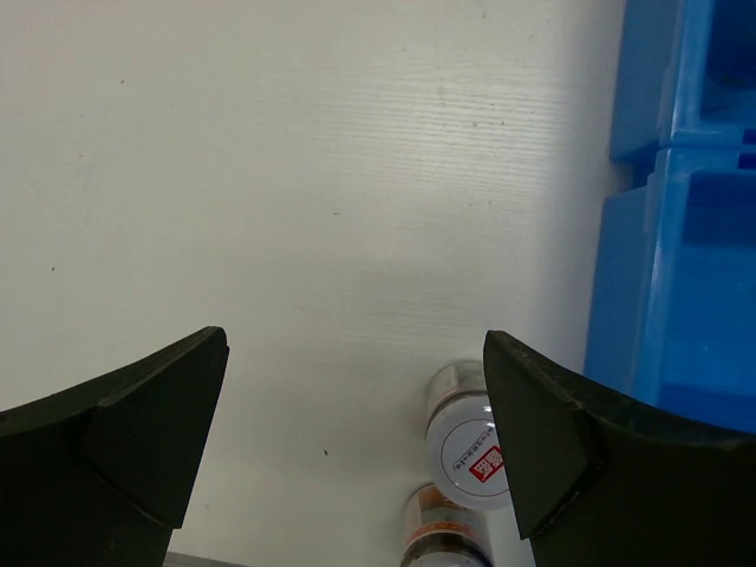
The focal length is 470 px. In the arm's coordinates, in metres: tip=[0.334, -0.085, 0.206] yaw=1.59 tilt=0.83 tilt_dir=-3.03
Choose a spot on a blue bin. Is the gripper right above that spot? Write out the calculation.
Blue bin: pixel (676, 365)
Going straight down, the gripper lands at: (391, 296)
Offset right in the picture ≈ 0.198 m
Offset up in the picture ≈ -0.046 m
Picture right, in the arm's axes = (cos(yaw), sin(yaw)) = (cos(1.59), sin(1.59)) = (-0.019, 1.000)
Picture up, in the arm's axes = (-sin(yaw), cos(yaw)) = (-1.000, -0.019)
Move = offset right × picture right + offset up × picture up = 0.198 × (-0.019, 1.000) + (-0.046) × (-1.000, -0.019) = (0.042, 0.199) m
New position = tip + move = (0.334, -0.085) + (0.042, 0.199) = (0.376, 0.114) m
Length of the move = √(0.042² + 0.199²) = 0.203 m
Lined up (within 0.02 m)? 0.203 ≥ 0.02, so no
